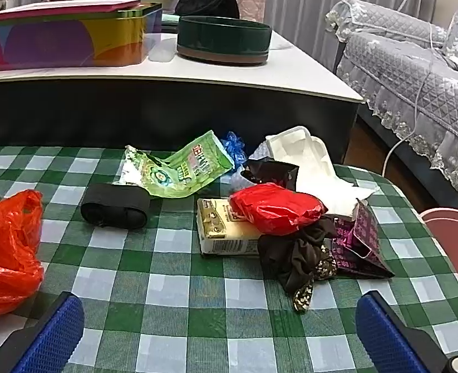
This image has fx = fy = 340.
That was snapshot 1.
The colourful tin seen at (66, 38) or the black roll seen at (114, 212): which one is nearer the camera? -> The black roll.
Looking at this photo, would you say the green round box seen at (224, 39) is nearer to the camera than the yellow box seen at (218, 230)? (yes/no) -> No.
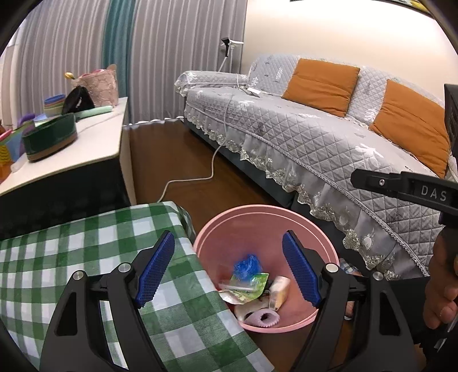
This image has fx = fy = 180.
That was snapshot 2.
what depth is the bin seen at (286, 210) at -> 345 millimeters.
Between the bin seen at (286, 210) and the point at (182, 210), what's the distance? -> 213 millimeters.
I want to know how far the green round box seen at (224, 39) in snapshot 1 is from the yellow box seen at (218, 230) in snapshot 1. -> 285 millimeters.
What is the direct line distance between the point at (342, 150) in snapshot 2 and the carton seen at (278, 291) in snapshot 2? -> 409 millimeters.
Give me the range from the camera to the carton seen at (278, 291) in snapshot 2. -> 351 millimeters.
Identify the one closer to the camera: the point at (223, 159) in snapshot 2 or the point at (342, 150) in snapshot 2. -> The point at (342, 150) in snapshot 2.
